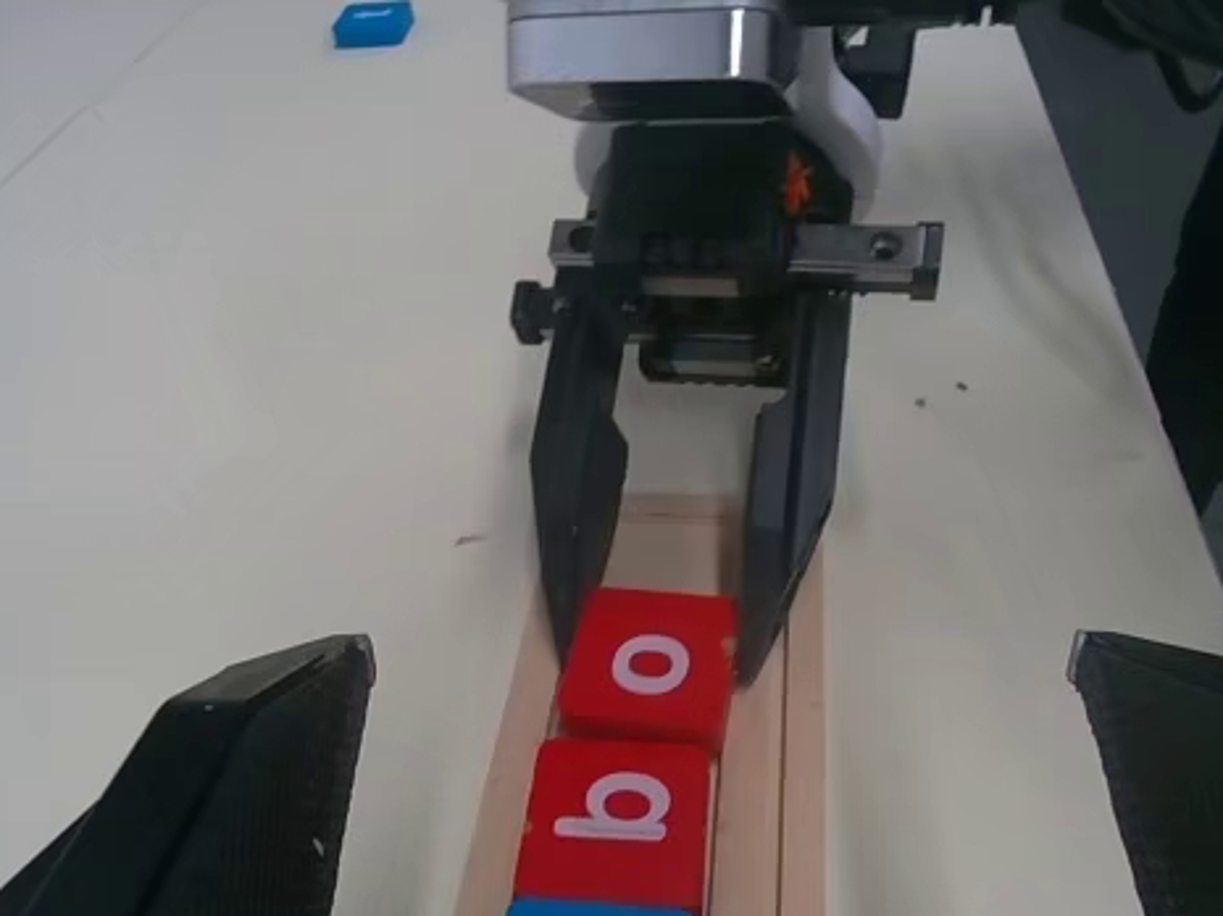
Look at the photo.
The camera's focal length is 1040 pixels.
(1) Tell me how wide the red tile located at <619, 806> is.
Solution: 2.9 centimeters
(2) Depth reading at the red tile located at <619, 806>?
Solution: 17.4 centimeters
